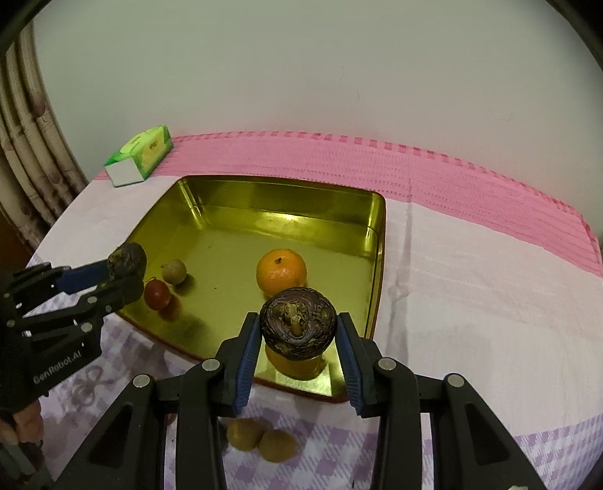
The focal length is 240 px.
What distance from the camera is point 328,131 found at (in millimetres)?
390

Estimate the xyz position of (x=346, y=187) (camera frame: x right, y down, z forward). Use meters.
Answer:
(0.041, -0.053, 0.213)

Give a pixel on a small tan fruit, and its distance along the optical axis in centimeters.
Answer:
(174, 271), 20.2 centimeters

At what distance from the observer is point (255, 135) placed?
414 millimetres

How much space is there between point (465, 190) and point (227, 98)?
44.7 cm

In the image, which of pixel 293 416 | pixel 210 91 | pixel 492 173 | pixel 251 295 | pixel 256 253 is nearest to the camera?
pixel 293 416

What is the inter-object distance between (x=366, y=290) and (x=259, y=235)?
0.406 feet

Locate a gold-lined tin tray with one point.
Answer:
(378, 266)

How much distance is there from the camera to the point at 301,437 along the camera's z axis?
0.412 ft

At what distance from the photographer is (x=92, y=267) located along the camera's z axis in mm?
132

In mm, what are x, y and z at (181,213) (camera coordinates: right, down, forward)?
(-149, -41, 271)

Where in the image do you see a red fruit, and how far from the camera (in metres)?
(157, 294), 0.184 metres

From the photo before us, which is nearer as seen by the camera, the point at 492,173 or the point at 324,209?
the point at 324,209

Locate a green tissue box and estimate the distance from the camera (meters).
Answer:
[140, 155], 0.343 meters

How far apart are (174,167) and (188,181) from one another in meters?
0.175

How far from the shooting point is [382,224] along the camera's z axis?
0.601 ft

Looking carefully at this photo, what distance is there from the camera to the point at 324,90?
33.7cm

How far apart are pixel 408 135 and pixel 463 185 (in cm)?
12.6

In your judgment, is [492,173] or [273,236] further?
[492,173]

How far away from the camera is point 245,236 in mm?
251

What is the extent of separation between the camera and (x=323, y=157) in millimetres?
345
